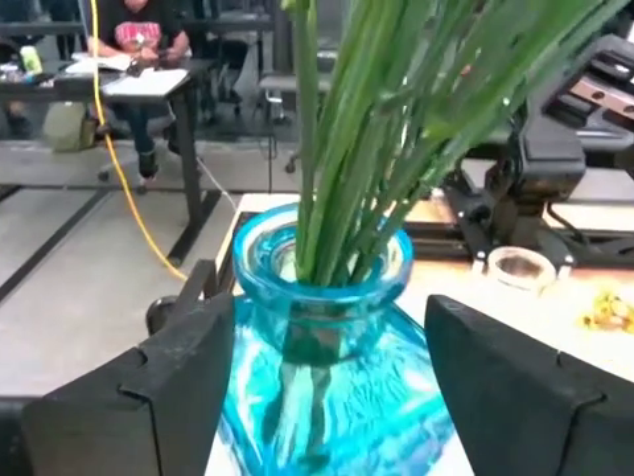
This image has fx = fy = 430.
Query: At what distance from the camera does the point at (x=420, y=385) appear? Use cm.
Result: 11.5 cm
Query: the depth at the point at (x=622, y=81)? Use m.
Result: 0.278 m
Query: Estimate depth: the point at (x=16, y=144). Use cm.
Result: 327.1 cm
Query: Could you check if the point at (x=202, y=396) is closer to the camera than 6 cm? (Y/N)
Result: N
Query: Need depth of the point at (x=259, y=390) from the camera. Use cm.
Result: 10.8 cm
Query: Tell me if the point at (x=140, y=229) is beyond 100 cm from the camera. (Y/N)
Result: Y
